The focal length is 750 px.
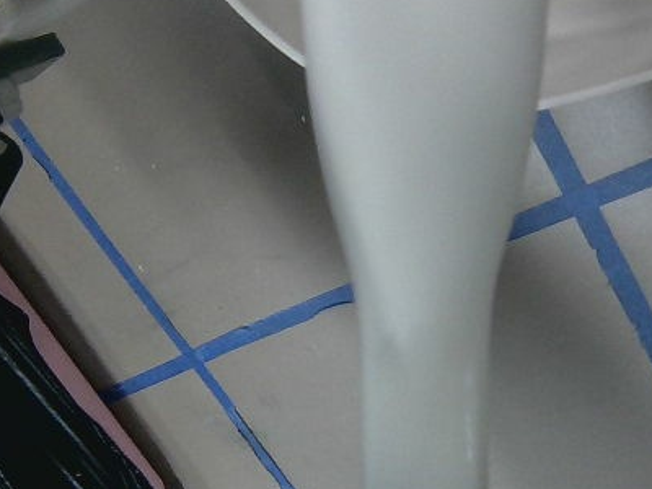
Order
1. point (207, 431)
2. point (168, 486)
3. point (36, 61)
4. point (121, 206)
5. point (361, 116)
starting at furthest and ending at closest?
point (168, 486)
point (207, 431)
point (121, 206)
point (36, 61)
point (361, 116)

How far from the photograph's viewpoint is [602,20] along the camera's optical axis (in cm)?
24.5

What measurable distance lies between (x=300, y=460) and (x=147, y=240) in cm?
15.0

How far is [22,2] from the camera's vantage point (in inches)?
9.62

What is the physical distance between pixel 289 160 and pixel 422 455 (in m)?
0.218

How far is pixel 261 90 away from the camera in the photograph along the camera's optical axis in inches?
12.56

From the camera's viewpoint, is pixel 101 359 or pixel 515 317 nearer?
pixel 515 317

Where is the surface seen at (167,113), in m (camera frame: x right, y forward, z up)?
(-0.071, 0.348, 0.059)

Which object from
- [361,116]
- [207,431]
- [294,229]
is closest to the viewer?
[361,116]

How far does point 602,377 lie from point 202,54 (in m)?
0.216

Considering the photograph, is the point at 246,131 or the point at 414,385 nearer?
the point at 414,385

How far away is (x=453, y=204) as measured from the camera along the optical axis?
0.403 feet

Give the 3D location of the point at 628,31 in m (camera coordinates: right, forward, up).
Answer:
(0.097, 0.241, 0.068)

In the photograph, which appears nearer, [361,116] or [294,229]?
[361,116]

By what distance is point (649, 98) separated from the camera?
9.92 inches

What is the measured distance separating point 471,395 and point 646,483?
0.803 feet

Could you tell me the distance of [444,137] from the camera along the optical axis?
0.394ft

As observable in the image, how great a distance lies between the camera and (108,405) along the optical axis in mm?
482

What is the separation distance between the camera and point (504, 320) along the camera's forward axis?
31.8 centimetres

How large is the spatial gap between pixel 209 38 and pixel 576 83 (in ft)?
0.503

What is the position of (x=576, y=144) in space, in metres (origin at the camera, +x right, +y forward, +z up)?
(0.090, 0.270, 0.036)

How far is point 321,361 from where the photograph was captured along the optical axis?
0.378 meters

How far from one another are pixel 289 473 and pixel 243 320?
0.349 ft
